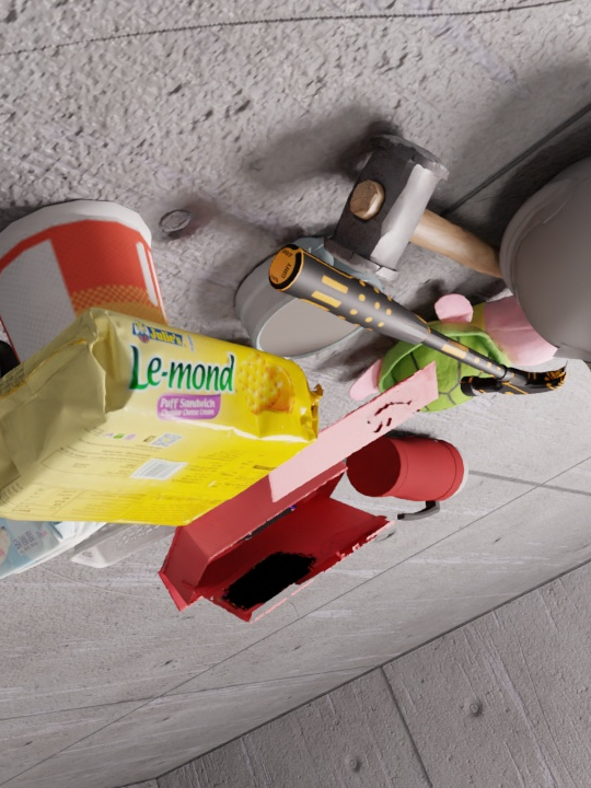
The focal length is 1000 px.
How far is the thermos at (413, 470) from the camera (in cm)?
127.4
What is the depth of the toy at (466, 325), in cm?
102.4
